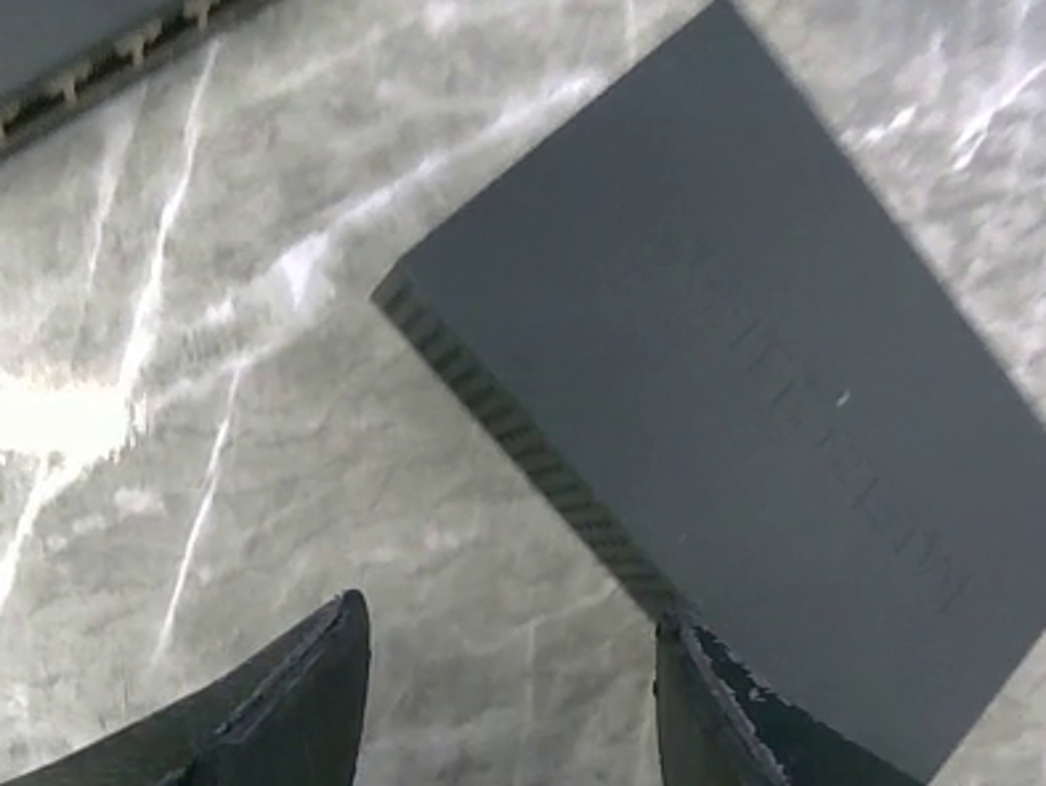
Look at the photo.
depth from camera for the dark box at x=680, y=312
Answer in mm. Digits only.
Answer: 212
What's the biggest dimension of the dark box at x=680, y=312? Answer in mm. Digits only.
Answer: 156
